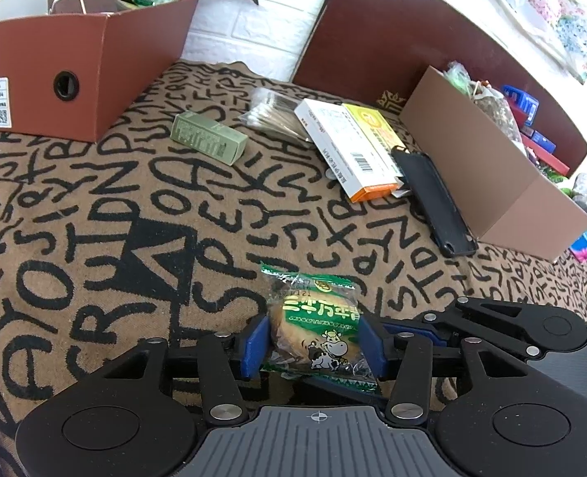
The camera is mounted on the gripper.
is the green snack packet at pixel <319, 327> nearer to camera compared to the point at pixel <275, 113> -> yes
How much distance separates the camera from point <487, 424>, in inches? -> approximately 1.8 inches
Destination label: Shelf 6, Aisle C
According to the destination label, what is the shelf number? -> Shelf 6
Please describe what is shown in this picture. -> A black gripper holds a small green and clear packet above a brown surface patterned with black letters, with several boxes and other items in the background.
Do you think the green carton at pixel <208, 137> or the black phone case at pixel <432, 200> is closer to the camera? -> the green carton
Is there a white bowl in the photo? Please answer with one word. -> No
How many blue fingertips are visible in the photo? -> There are two blue fingertips.
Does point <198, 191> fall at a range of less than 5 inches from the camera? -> no
